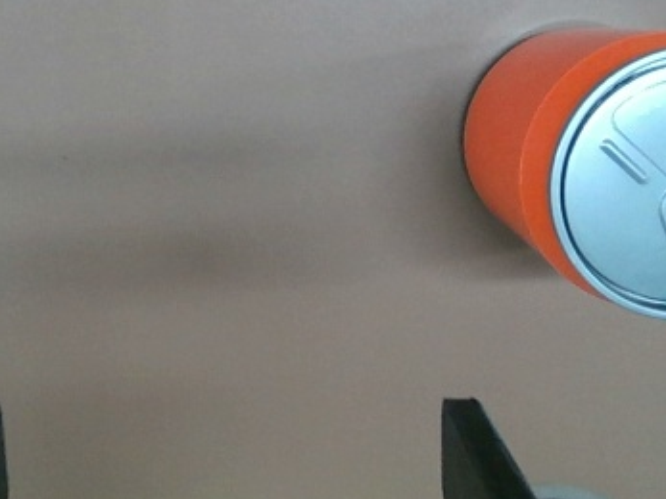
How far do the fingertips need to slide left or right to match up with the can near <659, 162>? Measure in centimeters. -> right 23.7
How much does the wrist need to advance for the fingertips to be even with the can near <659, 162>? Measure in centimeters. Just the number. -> 26.7
